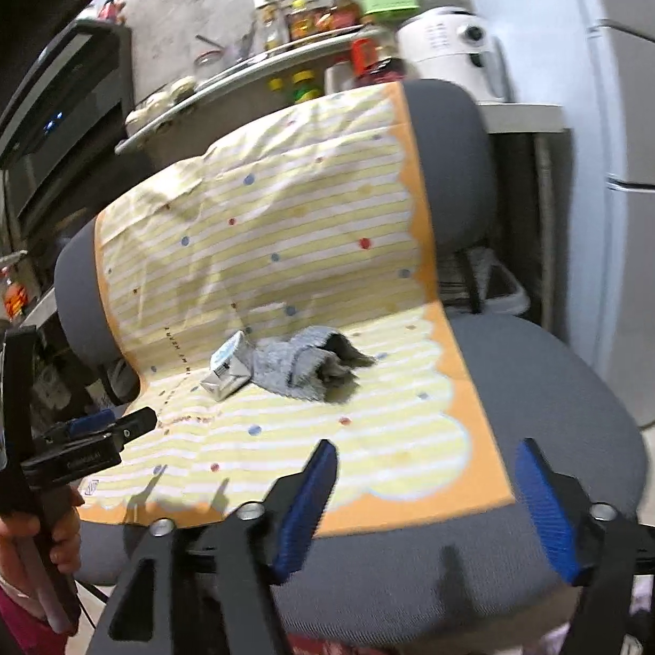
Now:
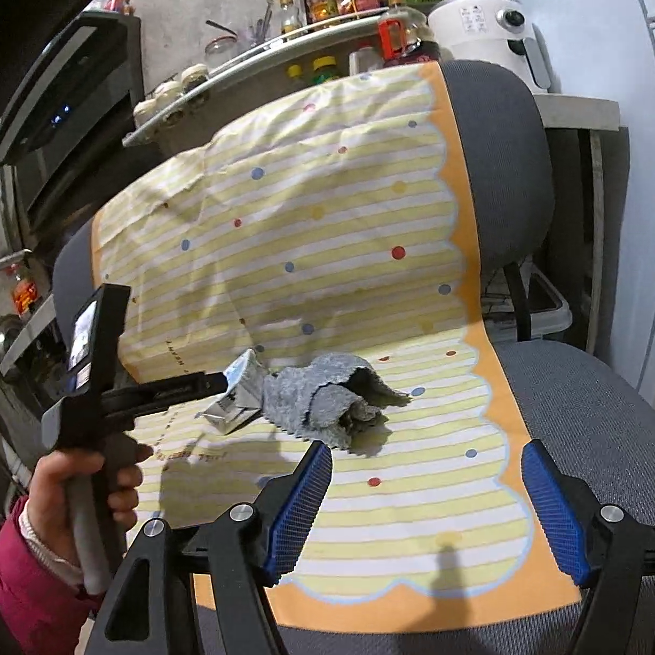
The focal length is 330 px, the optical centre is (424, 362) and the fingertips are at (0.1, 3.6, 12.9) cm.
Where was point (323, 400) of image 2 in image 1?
[304, 360]
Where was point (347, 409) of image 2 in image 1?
[323, 363]
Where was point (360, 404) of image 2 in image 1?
[334, 360]
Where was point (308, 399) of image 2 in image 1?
[291, 361]
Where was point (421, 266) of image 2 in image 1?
[384, 254]
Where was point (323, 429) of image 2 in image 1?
[304, 385]
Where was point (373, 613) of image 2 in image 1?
[343, 515]
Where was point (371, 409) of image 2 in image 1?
[343, 367]
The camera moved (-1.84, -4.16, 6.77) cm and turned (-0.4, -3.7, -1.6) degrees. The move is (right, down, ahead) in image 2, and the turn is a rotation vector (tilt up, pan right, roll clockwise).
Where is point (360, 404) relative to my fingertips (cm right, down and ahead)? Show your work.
Match in image 1: (334, 360)
Lens distortion: small
Without the rotation = (334, 360) rotated by (0.4, 3.7, 1.6) degrees = (357, 356)
Parallax in y = 356 - 404 = -48 px
Pixels from centre = 356 - 362 = -6 px
Depth = (focal length * move down - pixels from centre * move ahead) / parallax = (330 * (-4.16) - (-6) * 6.77) / (-48) = (-1372.8 - (-40.62)) / (-48) = -1332.18 / (-48) = 27.8 cm
Right of the camera = (x - centre x) * depth / focal length = (360 - 424) * 27.8 / 330 = -5.4 cm
Down from the camera = (y - centre y) * depth / focal length = (404 - 362) * 27.8 / 330 = 3.5 cm
From the fingertips = (right, down, depth) - fingertips = (-5.4, 3.5, 27.8) - (0.1, 3.6, 12.9) = (-5.5, -0.1, 14.9) cm
Between the fingers? no
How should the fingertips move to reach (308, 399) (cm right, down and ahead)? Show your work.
Match in image 1: (291, 361)
Lens distortion: small
Without the rotation = (291, 361) rotated by (0.4, 3.7, 1.6) degrees = (315, 355)
Parallax in y = 355 - 399 = -44 px
Pixels from centre = 355 - 362 = -7 px
Depth = (focal length * move down - pixels from centre * move ahead) / parallax = (330 * (-4.16) - (-7) * 6.77) / (-44) = (-1372.8 - (-47.39)) / (-44) = -1325.41 / (-44) = 30.1 cm
Right of the camera: about -11.1 cm
Down from the camera: about 3.5 cm
From the fingertips = (right, down, depth) - fingertips = (-11.1, 3.5, 30.1) - (0.1, 3.6, 12.9) = (-11.2, -0.1, 17.2) cm
Between the fingers? no
